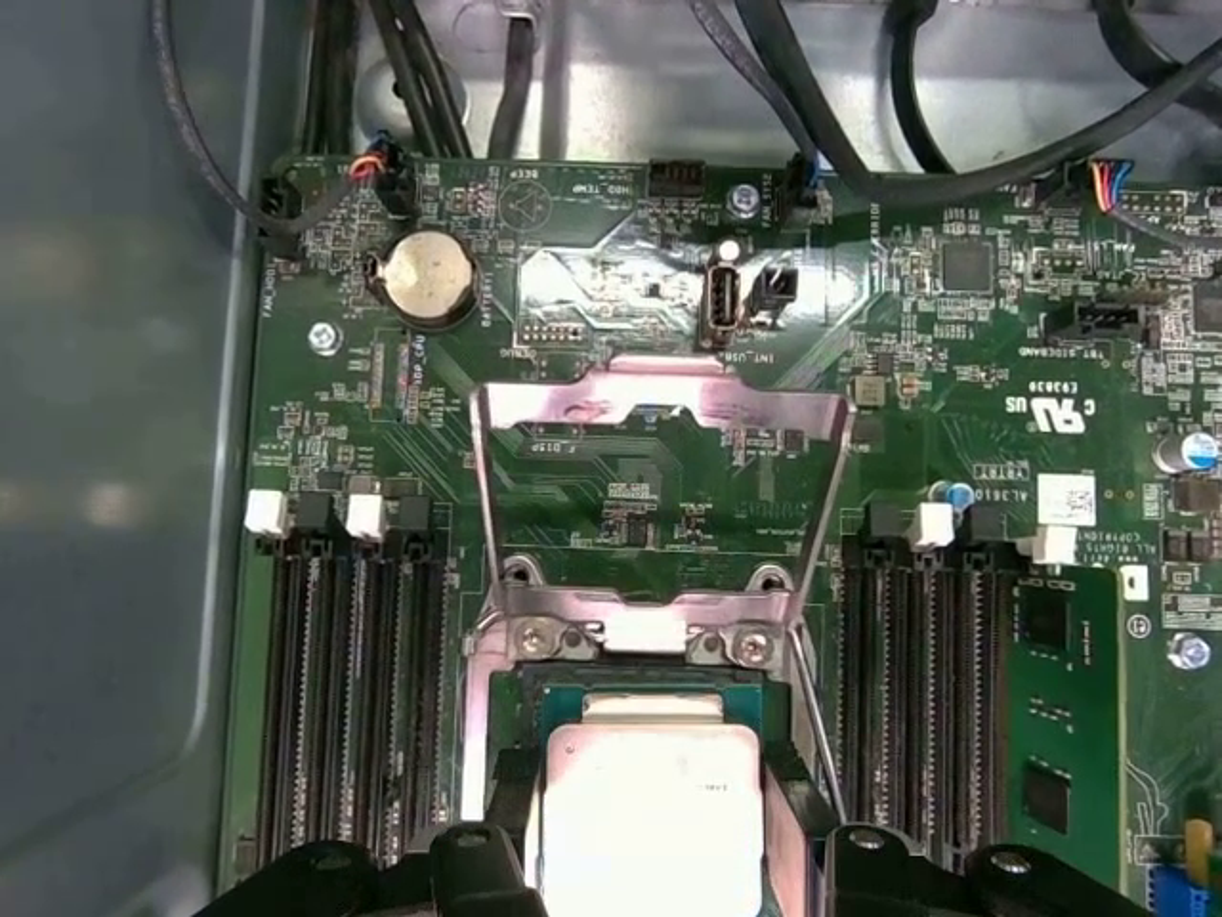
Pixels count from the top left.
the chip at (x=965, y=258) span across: 11 mm.
